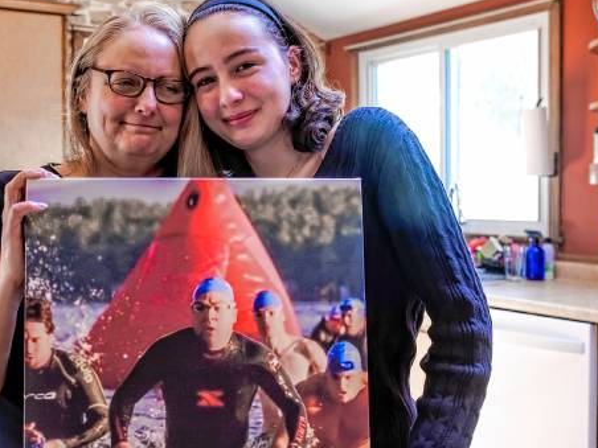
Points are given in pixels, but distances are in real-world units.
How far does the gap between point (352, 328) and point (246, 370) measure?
13 centimetres

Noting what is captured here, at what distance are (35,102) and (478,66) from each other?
2.38 m

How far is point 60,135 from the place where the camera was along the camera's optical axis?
11.9ft

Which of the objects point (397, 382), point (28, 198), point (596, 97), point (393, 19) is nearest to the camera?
point (28, 198)

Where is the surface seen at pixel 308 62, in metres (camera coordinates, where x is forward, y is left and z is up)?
(1.00, -0.01, 0.23)

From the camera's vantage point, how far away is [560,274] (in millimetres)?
3308

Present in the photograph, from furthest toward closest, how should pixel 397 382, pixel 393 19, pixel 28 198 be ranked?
pixel 393 19, pixel 397 382, pixel 28 198

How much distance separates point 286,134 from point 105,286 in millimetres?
350

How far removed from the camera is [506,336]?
2754mm

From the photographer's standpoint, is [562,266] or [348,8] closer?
[562,266]

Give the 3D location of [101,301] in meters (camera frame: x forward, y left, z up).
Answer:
(0.75, 0.22, -0.09)

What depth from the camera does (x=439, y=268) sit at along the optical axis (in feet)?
2.83

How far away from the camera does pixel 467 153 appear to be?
3.92 metres

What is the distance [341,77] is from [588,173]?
1.82m

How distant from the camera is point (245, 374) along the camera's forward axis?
75 cm

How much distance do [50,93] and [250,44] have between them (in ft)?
9.86

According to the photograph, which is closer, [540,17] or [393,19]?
[540,17]

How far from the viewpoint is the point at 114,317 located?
0.75 m

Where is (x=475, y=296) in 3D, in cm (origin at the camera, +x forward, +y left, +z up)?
(87, -22, -9)

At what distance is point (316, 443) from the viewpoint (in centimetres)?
76

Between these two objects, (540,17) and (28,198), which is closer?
(28,198)

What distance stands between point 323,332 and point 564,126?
2876mm

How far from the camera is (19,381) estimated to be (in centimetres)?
96
